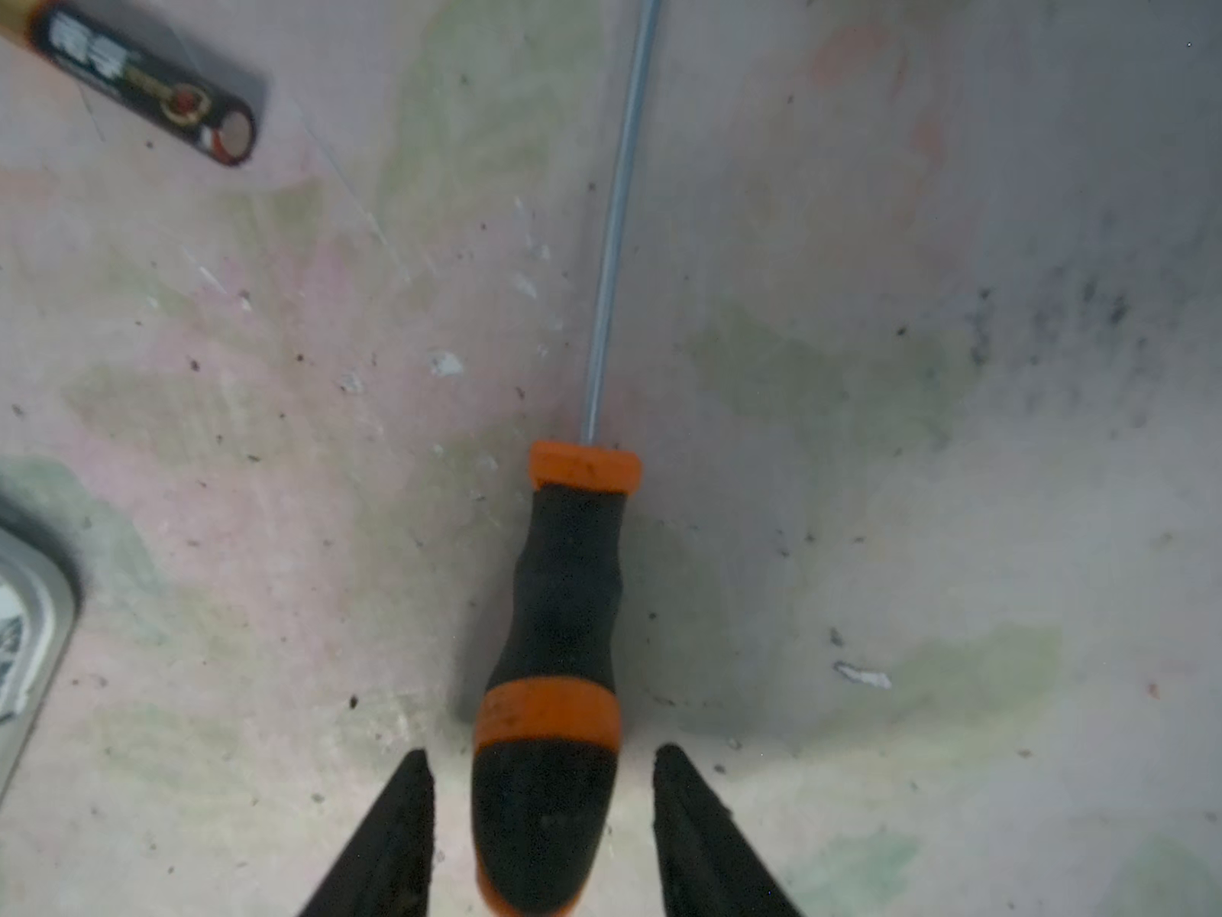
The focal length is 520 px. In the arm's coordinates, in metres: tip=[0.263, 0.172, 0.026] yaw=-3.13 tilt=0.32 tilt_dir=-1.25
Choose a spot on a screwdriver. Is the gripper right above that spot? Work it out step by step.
Screwdriver: at (547, 727)
Going straight down, the gripper lands at: (531, 776)
Error right in the picture: about 0.004 m
Error up in the picture: about 0.018 m
Picture right, in the arm's axes = (cos(yaw), sin(yaw)) = (cos(-3.13), sin(-3.13)) = (-1.000, -0.012)
Picture up, in the arm's axes = (-sin(yaw), cos(yaw)) = (0.012, -1.000)
Move = error right * picture right + error up * picture up = 0.004 * (-1.000, -0.012) + 0.018 * (0.012, -1.000) = (-0.004, -0.018) m
Goal = tip + move = (0.263, 0.172) + (-0.004, -0.018) = (0.259, 0.154) m
Length of the move = sqrt((-0.004)^2 + (-0.018)^2) = 0.018 m
Lined up (within 0.02 m)? 0.018 < 0.02, so yes
